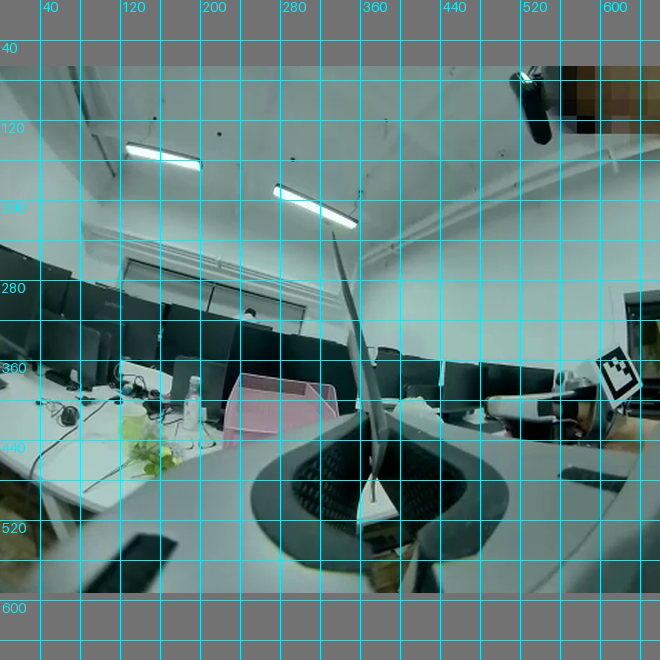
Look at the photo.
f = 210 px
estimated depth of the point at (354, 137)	1.8 metres.
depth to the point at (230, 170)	2.6 metres.
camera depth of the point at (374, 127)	1.6 metres.
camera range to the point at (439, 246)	2.5 metres.
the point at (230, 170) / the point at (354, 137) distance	2.0 metres.
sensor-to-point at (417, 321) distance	2.7 metres.
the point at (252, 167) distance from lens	2.5 metres.
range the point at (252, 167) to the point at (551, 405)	3.6 metres.
